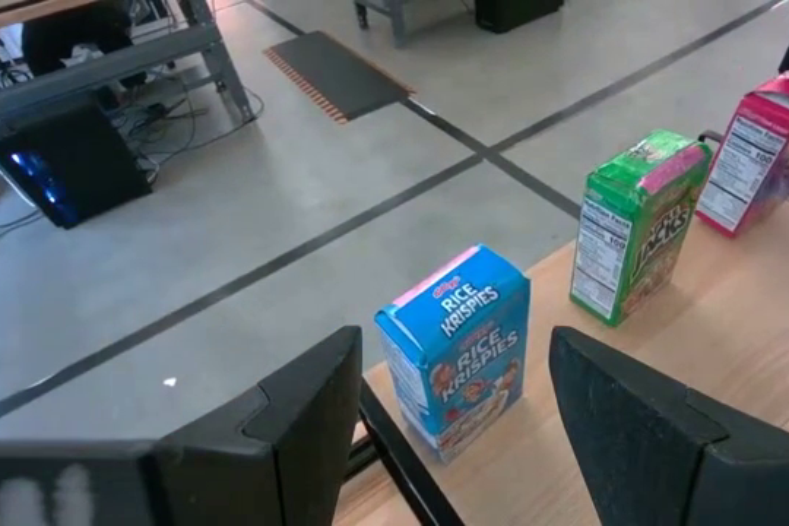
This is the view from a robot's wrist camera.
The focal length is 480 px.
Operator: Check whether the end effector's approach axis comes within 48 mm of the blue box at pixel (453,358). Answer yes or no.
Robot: No.
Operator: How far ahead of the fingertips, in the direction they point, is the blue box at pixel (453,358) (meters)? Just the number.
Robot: 0.11
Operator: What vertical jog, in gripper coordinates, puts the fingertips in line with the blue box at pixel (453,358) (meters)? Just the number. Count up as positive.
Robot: -0.07
